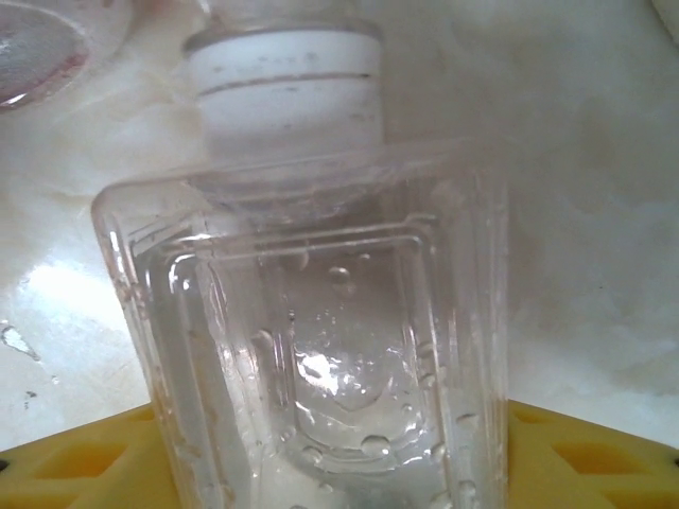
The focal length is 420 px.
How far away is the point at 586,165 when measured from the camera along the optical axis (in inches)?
4.22

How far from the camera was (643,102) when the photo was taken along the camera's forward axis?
103mm

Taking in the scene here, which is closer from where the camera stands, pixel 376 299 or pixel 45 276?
pixel 376 299

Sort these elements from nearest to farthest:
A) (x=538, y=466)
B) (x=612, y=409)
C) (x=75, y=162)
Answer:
(x=538, y=466), (x=75, y=162), (x=612, y=409)

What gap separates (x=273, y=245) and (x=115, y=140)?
2.49 inches

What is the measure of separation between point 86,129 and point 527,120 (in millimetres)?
109

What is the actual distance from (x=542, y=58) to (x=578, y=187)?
3.4 cm

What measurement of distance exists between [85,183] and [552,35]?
120mm

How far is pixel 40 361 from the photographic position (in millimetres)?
117

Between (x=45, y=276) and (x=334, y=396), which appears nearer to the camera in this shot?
(x=334, y=396)

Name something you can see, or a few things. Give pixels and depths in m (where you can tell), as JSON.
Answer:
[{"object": "white cap", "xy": [284, 90], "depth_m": 0.074}, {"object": "clear bottle", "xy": [318, 339]}]

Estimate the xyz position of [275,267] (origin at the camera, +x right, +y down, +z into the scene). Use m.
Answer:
(-0.010, 0.001, 0.067)

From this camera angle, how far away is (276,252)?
0.067 m

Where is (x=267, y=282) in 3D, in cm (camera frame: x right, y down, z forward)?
(-1.2, 0.4, 6.8)

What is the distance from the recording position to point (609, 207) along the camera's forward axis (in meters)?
0.110

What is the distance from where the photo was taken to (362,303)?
0.070m

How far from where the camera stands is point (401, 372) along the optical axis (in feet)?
0.232

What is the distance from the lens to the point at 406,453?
7.2 centimetres
